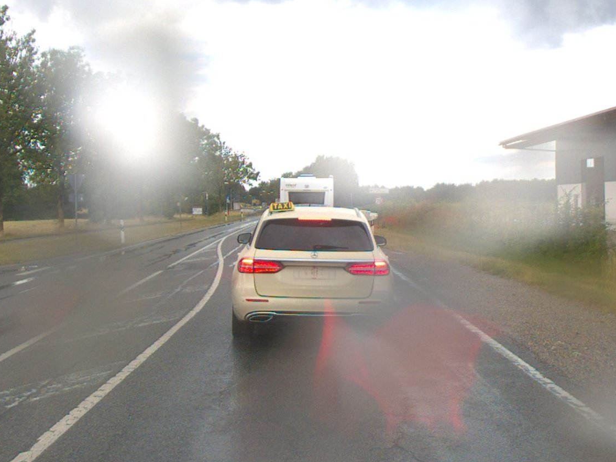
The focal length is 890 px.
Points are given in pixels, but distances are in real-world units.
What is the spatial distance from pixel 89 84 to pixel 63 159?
17.8ft

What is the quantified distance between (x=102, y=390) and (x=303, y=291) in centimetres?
259

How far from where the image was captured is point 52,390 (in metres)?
7.32

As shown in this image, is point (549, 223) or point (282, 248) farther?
point (549, 223)

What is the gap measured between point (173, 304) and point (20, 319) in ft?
7.49

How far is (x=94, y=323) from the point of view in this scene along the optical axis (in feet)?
38.0

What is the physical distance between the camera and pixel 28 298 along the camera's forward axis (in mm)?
15602

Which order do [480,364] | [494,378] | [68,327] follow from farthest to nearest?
[68,327], [480,364], [494,378]

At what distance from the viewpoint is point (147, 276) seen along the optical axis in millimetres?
18844

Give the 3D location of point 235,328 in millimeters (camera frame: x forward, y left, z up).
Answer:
(11079, 898, -1155)

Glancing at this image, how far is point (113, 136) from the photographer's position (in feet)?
212

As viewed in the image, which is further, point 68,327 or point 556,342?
point 68,327

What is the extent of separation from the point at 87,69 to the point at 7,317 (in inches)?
2138

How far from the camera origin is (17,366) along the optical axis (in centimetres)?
850

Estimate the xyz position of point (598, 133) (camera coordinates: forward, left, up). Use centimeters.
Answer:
(7224, -2378, 756)

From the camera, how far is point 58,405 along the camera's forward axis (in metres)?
6.80

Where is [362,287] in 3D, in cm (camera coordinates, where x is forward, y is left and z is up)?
(925, -57, -56)

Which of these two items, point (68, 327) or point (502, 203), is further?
point (502, 203)

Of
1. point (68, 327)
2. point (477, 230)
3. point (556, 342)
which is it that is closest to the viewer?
point (556, 342)

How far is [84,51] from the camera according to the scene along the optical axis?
63.4 metres

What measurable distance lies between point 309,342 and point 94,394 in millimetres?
2673

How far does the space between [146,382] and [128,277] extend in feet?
39.0

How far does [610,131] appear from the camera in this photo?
6894 cm
